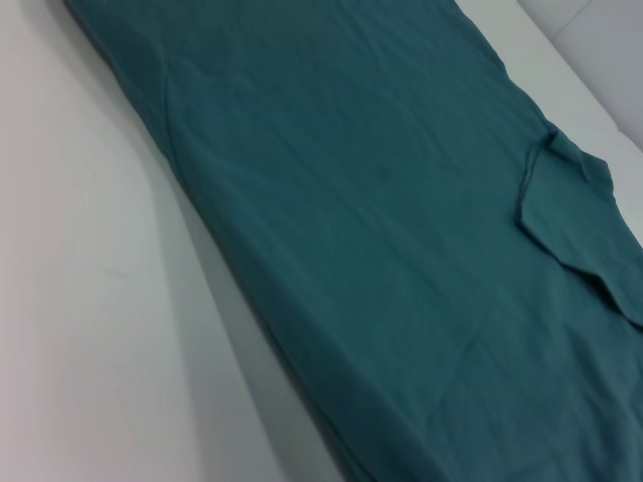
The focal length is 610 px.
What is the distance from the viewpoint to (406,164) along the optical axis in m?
0.40

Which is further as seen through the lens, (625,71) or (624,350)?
(625,71)

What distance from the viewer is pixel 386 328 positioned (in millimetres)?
286

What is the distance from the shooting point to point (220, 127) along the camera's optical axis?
305 mm

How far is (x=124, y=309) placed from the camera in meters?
0.22

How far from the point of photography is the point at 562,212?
19.58 inches

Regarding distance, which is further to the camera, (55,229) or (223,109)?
(223,109)

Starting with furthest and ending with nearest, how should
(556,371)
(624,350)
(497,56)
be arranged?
(497,56) → (624,350) → (556,371)

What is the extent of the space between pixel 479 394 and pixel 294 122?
0.18 metres

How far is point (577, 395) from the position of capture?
34.8 cm

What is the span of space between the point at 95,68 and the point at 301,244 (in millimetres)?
125

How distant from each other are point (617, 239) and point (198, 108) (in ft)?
1.28

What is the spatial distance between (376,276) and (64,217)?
0.488 feet

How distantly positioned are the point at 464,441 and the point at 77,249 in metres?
0.18

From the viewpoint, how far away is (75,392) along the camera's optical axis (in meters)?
0.19

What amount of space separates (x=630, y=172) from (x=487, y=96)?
268 mm

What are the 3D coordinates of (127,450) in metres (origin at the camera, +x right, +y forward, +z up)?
(-0.058, 0.191, -0.064)

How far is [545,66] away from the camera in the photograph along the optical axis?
821mm

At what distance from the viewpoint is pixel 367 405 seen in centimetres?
24.6

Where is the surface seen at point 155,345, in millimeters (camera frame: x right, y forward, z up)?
(-56, 217, -36)

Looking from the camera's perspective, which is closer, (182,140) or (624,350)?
(182,140)

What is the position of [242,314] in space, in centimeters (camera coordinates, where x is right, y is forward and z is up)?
(-2.9, 25.0, -2.9)

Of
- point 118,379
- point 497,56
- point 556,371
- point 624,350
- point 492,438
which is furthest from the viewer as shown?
point 497,56
